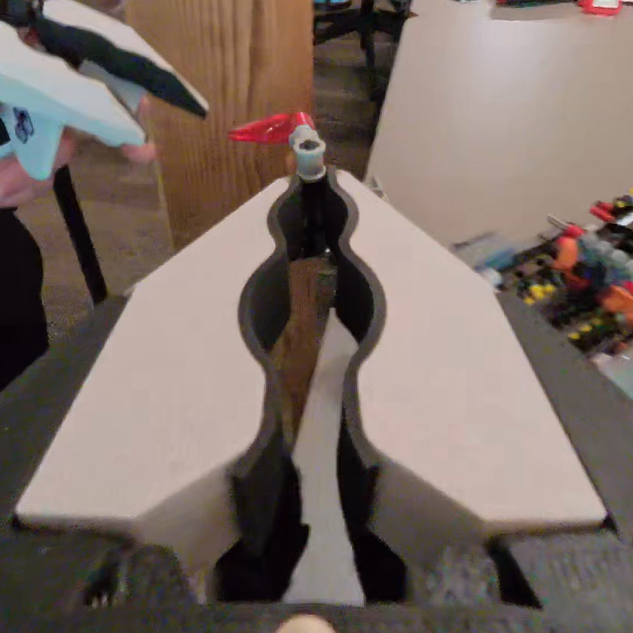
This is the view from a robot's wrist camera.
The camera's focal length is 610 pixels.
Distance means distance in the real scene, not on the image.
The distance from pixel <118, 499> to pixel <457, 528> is thirty-six millimetres.
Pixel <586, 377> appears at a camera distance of eighty-three millimetres.
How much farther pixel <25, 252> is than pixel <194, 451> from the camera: four hundred eighty-four millimetres.
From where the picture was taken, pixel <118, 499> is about sixty-eight millimetres away.
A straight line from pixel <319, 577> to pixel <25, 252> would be four hundred forty-three millimetres long.
